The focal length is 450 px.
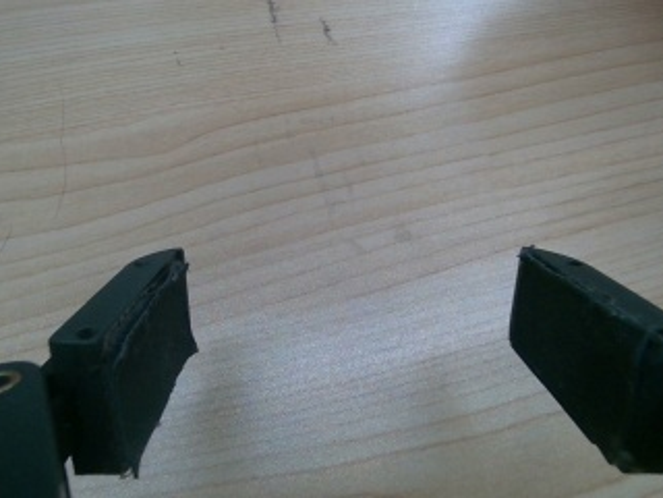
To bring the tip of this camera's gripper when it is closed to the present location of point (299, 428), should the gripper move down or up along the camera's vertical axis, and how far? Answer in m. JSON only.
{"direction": "down", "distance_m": 0.040}

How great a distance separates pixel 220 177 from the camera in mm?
154

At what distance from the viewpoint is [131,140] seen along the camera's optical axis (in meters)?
0.159

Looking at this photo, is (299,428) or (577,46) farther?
(577,46)

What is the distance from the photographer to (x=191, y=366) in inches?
4.89

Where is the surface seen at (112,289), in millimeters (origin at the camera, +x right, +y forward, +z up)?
(-38, 76, -7)

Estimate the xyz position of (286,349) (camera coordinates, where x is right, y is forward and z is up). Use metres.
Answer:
(-0.013, 0.128, -0.029)

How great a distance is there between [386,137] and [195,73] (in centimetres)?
8.0

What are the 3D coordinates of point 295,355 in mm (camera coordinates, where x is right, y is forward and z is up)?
(-11, 128, -30)

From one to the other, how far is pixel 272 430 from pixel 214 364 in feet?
0.080

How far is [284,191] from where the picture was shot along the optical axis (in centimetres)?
15.3

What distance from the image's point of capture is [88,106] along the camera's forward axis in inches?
6.51

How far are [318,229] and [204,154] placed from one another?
0.051 m

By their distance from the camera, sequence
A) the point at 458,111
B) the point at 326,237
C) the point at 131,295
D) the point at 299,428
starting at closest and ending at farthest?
the point at 131,295 → the point at 299,428 → the point at 326,237 → the point at 458,111

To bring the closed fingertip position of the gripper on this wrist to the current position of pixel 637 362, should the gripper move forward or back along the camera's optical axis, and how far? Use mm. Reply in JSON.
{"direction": "back", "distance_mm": 46}

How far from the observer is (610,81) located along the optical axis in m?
0.187

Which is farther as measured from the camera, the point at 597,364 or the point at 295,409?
the point at 295,409

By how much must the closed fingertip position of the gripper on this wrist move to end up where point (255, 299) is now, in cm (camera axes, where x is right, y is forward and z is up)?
(-2.6, 2.1, -0.8)

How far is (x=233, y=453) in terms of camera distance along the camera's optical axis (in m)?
0.115

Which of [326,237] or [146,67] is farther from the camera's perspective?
[146,67]

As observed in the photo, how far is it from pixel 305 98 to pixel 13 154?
0.355 feet

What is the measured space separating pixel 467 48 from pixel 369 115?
57 mm

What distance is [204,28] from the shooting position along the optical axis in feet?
0.620

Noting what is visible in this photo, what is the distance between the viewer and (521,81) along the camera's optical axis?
184mm

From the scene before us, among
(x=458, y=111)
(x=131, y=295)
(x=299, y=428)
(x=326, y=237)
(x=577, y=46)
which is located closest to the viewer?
(x=131, y=295)

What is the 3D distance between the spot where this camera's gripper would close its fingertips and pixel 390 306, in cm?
2.9

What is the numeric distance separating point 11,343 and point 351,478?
10.2 cm
